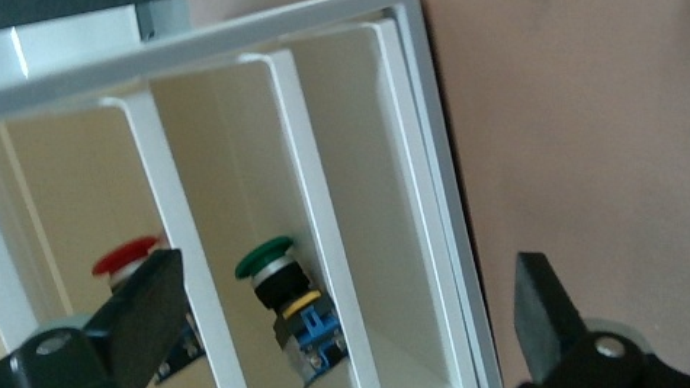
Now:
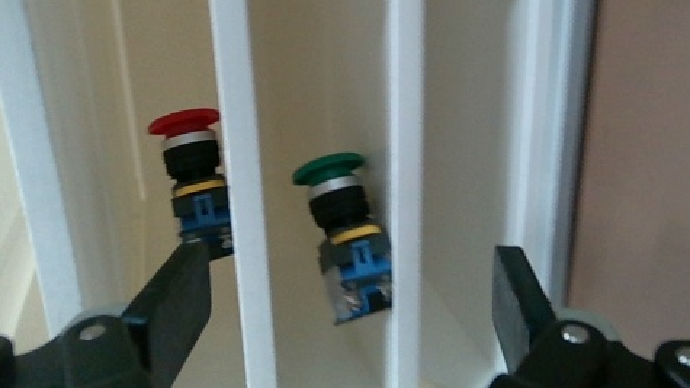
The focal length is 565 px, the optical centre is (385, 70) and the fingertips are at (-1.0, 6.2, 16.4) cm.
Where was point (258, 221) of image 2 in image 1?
[219, 318]
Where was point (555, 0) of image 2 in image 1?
[407, 71]
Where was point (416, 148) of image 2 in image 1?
[331, 216]
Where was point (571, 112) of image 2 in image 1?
[443, 151]
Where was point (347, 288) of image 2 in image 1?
[306, 351]
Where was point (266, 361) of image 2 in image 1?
out of view
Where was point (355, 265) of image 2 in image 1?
[307, 329]
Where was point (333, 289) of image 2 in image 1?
[295, 358]
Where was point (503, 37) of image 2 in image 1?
[376, 108]
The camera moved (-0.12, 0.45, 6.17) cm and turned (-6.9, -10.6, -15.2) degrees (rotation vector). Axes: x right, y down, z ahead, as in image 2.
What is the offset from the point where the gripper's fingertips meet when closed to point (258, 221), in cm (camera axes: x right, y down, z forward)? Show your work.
In image 1: (219, 318)
Lens distortion: small, but the shift is too small to rely on once the turn is undone
Depth ≈ 21.1 cm
Right of the camera = (x - centre x) · depth / focal length = (258 - 385) · 21.1 / 565 = -4.7 cm
Down from the camera = (y - centre y) · depth / focal length = (221 - 70) · 21.1 / 565 = 5.6 cm
Offset = (right, down, depth) - fingertips = (-4.7, 5.6, 21.1) - (-1.0, 6.2, 16.4) = (-3.7, -0.6, 4.7) cm
Between the fingers? no
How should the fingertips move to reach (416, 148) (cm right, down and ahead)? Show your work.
In image 1: (331, 216)
Lens distortion: small
With the camera's turn undone = (331, 216) rotated by (6.9, 10.6, 15.2) degrees = (408, 140)
Parallax in x = 408 - 416 = -8 px, too small to triangulate
Depth ≈ 23.3 cm
Right of the camera = (x - centre x) · depth / focal length = (416 - 385) · 23.3 / 565 = 1.3 cm
Down from the camera = (y - centre y) · depth / focal length = (148 - 70) · 23.3 / 565 = 3.2 cm
Offset = (right, down, depth) - fingertips = (1.3, 3.2, 23.3) - (-1.0, 6.2, 16.4) = (2.3, -3.0, 6.9) cm
Between the fingers? no
